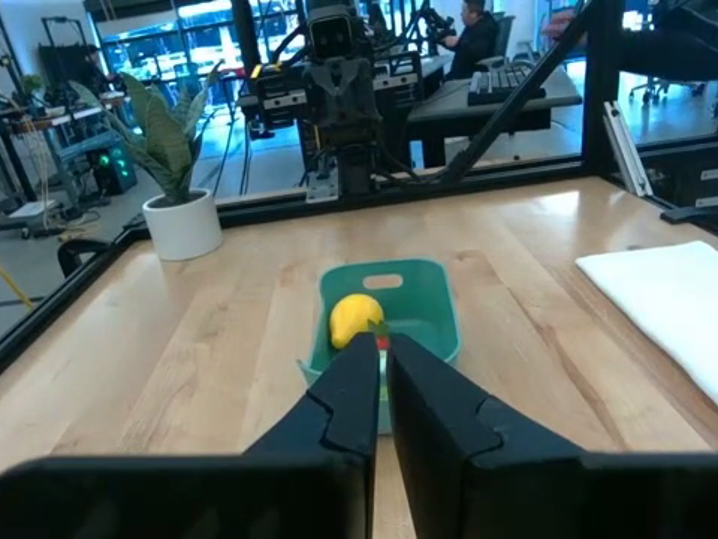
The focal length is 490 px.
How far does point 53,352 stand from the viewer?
462 mm

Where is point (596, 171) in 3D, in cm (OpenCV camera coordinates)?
(35.1, -14.5, 73.0)

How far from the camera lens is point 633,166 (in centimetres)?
65.8

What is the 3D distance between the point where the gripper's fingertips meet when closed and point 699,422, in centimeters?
27.0

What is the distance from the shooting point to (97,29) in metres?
4.550

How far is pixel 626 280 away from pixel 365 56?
1.169ft

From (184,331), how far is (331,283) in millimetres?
160

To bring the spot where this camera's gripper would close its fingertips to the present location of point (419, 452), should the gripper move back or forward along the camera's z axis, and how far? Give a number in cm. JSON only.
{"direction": "back", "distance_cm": 3.0}

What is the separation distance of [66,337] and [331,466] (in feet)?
1.792

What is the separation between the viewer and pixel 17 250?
355.1 cm

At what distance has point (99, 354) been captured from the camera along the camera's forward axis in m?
0.448

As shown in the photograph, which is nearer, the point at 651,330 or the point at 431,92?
the point at 651,330

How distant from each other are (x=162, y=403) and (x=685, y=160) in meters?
0.777

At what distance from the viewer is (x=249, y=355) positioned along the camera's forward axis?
1.370 ft

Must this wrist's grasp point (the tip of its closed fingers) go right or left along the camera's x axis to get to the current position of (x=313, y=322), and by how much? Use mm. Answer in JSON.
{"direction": "left", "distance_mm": 49}

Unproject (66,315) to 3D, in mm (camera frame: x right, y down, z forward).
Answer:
(-333, 52, 535)

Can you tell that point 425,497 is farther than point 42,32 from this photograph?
No

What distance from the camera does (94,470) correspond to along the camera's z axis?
0.034 metres

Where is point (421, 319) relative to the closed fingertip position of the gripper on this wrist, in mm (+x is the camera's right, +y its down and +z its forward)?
(48, 24, 318)

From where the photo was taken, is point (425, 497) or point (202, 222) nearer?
point (425, 497)

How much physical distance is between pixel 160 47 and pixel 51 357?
500.8cm

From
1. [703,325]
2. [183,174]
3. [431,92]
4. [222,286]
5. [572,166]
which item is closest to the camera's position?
[703,325]

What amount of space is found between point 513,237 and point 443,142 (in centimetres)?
58.2

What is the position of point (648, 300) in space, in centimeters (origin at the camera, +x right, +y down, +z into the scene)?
(23.3, 2.5, 39.7)

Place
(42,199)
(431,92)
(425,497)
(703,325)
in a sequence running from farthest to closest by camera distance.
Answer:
1. (42,199)
2. (431,92)
3. (703,325)
4. (425,497)

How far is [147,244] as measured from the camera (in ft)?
2.334

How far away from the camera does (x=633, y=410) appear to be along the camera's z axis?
301 millimetres
